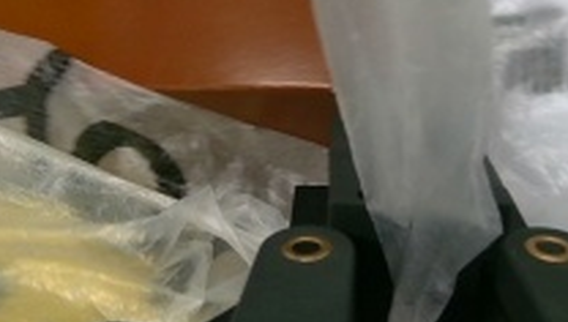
How far does the brown packet located at (121, 12) lie from the point of view of this shot?
Options: 3.0 inches | 4.8 inches
Answer:
4.8 inches
Range to the plastic bag located at (408, 80)?
Options: 3.3 inches | 2.1 inches | 1.3 inches
Answer:
3.3 inches
Tell me how far into the scene point (441, 203) sits, measured from the camera.
Options: 3.2 inches | 17.1 inches | 5.6 inches | 9.7 inches
Answer:
3.2 inches
Compute the depth of point (367, 222) in camera coordinates.
Options: 6.2 inches | 3.1 inches | 24.5 inches | 12.3 inches
Answer:
3.1 inches
